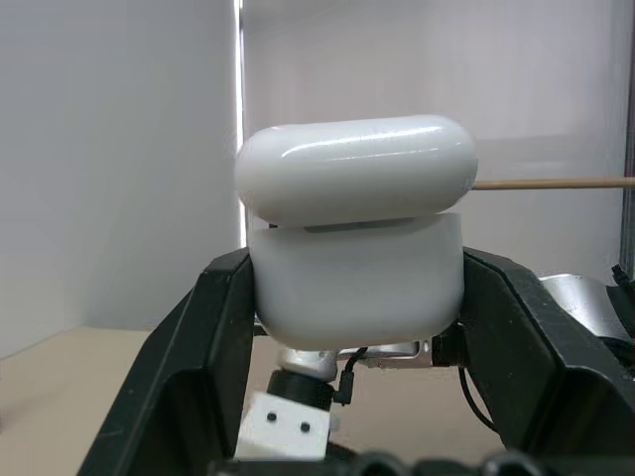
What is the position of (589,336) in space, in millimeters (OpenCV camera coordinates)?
(43, 16, 62)

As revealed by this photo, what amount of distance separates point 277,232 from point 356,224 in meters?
0.018

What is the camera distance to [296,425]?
261mm

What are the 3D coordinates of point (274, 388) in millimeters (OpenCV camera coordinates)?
(-31, 108, 282)

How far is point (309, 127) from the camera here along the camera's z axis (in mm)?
80

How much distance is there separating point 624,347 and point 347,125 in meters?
0.268

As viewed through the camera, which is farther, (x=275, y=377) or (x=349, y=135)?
(x=275, y=377)

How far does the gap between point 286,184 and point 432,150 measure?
2.9cm

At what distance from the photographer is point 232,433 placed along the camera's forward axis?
7.1cm

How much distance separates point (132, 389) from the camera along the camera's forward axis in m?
0.061

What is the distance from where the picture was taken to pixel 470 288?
0.090 m

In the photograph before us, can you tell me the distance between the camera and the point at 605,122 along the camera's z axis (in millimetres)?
874

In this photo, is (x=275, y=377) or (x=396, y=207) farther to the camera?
(x=275, y=377)

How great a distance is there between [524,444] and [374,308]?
37mm

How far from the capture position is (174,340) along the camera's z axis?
6.4cm

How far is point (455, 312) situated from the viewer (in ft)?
0.296

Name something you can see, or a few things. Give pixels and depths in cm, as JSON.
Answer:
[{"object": "white case", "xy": [355, 238], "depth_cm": 8.6}]
